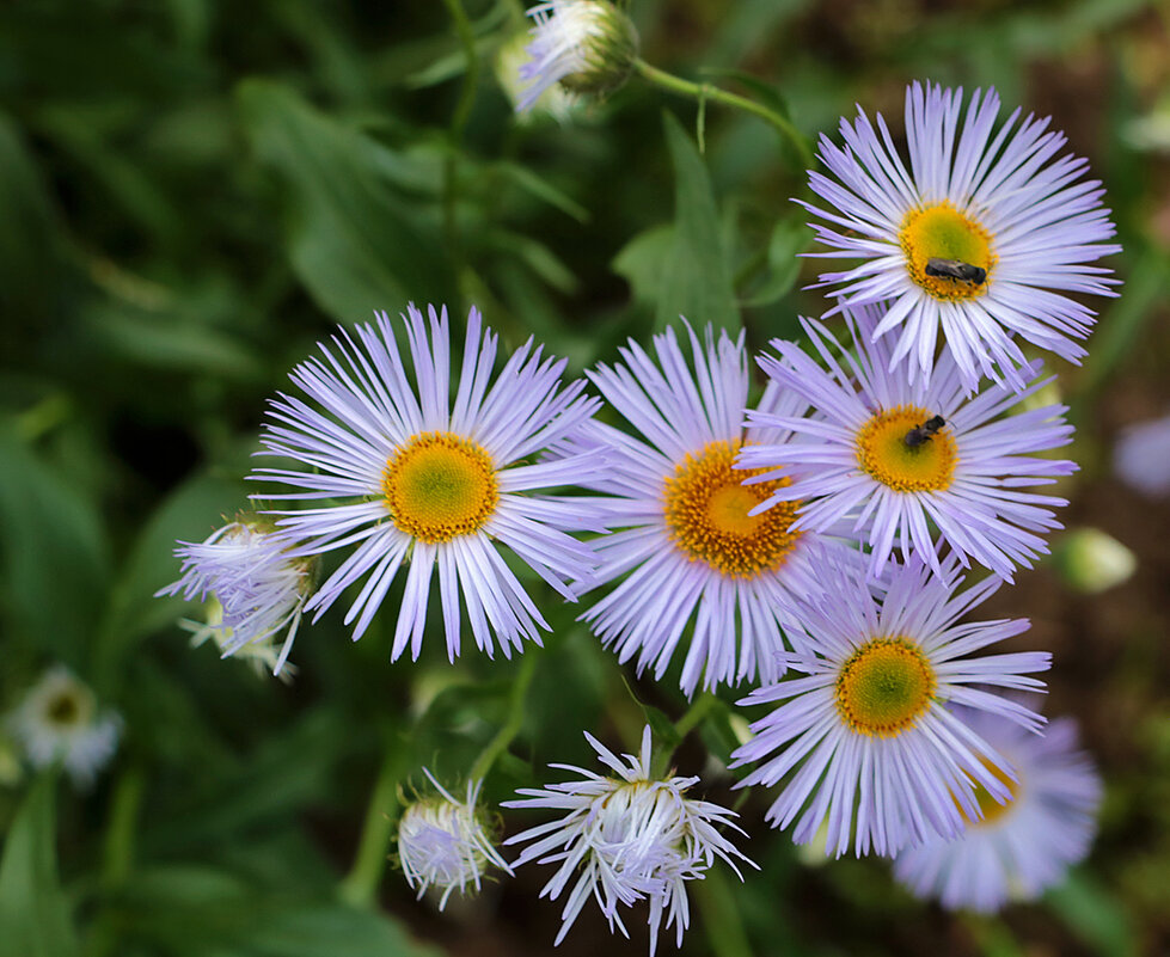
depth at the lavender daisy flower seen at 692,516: 17.8 cm
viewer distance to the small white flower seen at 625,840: 16.0 cm
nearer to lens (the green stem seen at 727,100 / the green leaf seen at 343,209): The green stem
